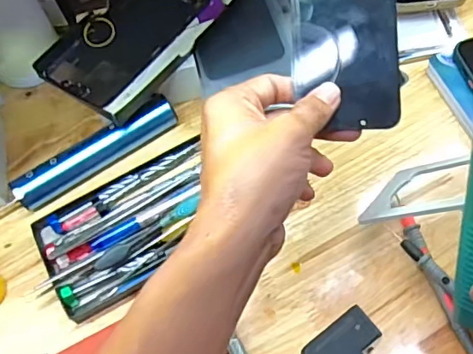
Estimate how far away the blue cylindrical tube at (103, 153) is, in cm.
45.2
